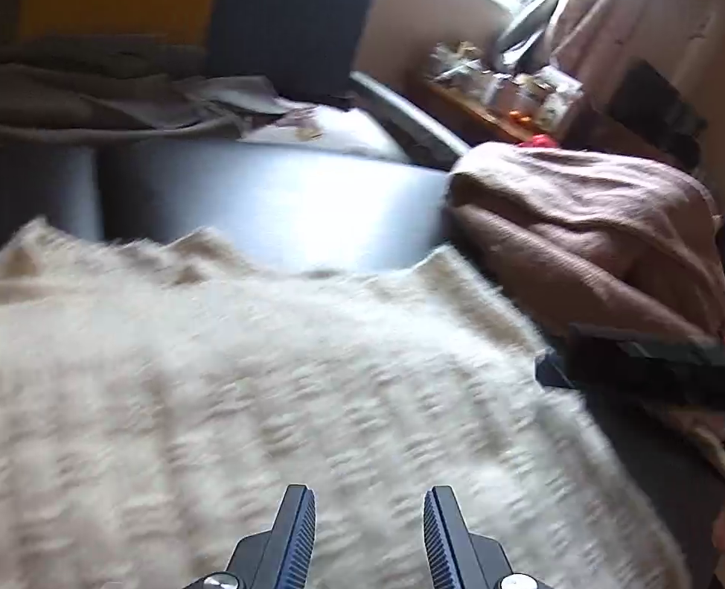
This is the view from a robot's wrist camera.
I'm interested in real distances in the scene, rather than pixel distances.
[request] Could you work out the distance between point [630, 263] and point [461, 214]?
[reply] roughly 16.3 cm
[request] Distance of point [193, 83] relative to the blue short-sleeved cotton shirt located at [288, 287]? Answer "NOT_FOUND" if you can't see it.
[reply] NOT_FOUND
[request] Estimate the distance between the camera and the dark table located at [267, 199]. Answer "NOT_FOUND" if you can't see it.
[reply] Around 36.9 cm.
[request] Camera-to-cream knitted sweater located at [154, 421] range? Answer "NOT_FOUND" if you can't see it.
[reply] It's about 14.3 cm away.
